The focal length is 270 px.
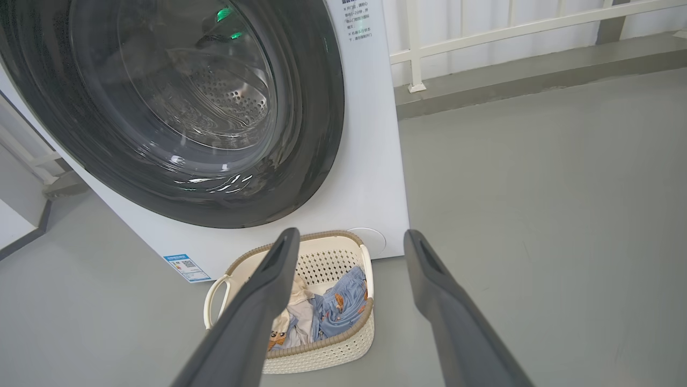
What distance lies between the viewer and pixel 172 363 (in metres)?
0.534

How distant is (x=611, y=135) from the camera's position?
2.394ft

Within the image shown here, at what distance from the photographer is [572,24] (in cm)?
95.7

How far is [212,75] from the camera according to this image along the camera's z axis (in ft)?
1.308

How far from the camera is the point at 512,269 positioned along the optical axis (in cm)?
50.6

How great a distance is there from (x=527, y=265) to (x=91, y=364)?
96.4cm

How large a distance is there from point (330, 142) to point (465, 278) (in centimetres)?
38.1

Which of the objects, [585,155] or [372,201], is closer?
[372,201]

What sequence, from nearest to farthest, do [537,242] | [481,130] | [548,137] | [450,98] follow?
1. [537,242]
2. [548,137]
3. [481,130]
4. [450,98]

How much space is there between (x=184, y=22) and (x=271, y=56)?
136mm

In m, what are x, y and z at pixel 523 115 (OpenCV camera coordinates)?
(0.645, -0.283, 0.932)

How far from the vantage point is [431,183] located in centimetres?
76.4

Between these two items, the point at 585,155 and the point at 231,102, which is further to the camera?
the point at 585,155

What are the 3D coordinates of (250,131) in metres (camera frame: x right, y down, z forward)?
(-0.154, -0.105, 0.443)

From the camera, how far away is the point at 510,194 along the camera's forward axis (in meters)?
0.655

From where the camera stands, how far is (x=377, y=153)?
1.375 feet

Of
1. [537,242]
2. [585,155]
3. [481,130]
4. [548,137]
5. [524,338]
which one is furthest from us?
[481,130]

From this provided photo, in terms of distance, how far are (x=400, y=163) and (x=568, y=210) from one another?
43.9 cm

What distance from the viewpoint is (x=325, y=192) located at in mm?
472

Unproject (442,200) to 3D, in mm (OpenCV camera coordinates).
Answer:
(264, 16, 700)

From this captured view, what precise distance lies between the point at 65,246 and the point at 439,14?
1780 millimetres

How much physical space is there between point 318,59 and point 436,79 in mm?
1071

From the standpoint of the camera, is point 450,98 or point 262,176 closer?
point 262,176
